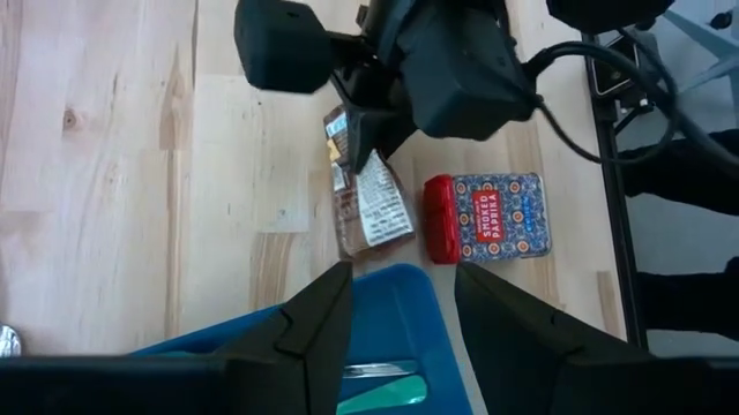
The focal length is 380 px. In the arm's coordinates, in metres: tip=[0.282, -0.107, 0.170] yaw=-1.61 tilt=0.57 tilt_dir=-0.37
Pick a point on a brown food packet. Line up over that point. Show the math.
Brown food packet: at (373, 206)
Going straight down, the gripper lands at: (339, 279)
Error right in the image ≈ 0.018 m
Error up in the image ≈ 0.050 m
Image right, in the arm's axes = (cos(yaw), sin(yaw)) = (cos(-1.61), sin(-1.61)) = (-0.039, -0.999)
Image up, in the arm's axes = (-sin(yaw), cos(yaw)) = (0.999, -0.039)
Move = error right × image right + error up × image up = 0.018 × (-0.039, -0.999) + 0.050 × (0.999, -0.039) = (0.049, -0.020) m
New position = tip + move = (0.282, -0.107) + (0.049, -0.020) = (0.331, -0.127) m
Distance to move = √(0.049² + (-0.020)²) = 0.053 m
Lined up before moving (within 0.02 m)? 0.053 ≥ 0.02, so no
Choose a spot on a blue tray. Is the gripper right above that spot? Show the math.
Blue tray: at (398, 330)
Going straight down, the gripper lands at: (339, 279)
Error right in the image ≈ 0.046 m
Error up in the image ≈ -0.038 m
Image right, in the arm's axes = (cos(yaw), sin(yaw)) = (cos(-1.61), sin(-1.61)) = (-0.039, -0.999)
Image up, in the arm's axes = (-sin(yaw), cos(yaw)) = (0.999, -0.039)
Move = error right × image right + error up × image up = 0.046 × (-0.039, -0.999) + (-0.038) × (0.999, -0.039) = (-0.040, -0.044) m
New position = tip + move = (0.282, -0.107) + (-0.040, -0.044) = (0.242, -0.151) m
Distance to move = √((-0.040)² + (-0.044)²) = 0.059 m
Lined up (within 0.02 m)? 0.059 ≥ 0.02, so no
